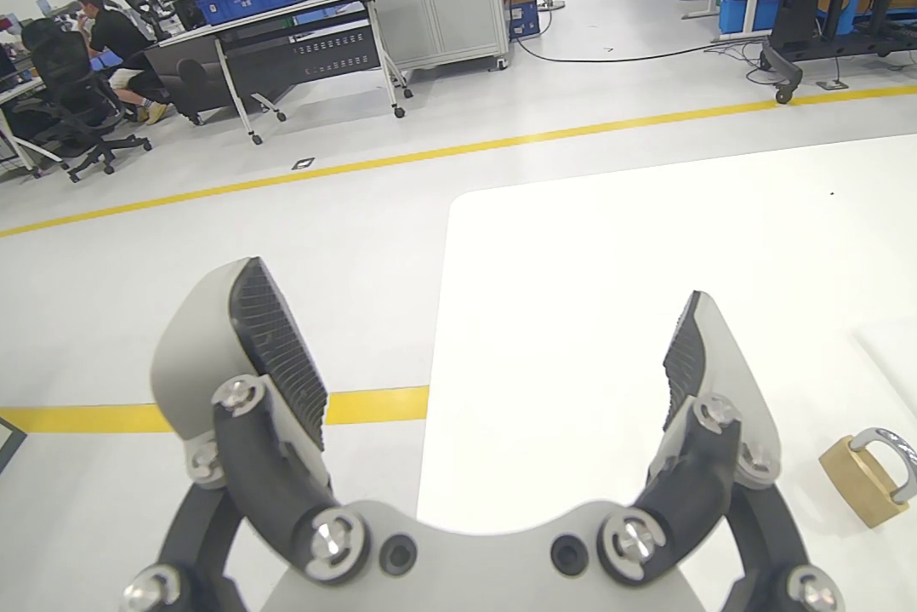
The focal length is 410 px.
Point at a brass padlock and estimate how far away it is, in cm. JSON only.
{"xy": [857, 475], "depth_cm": 21.7}
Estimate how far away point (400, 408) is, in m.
1.102
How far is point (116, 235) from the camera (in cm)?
211.9
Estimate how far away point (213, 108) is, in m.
3.210
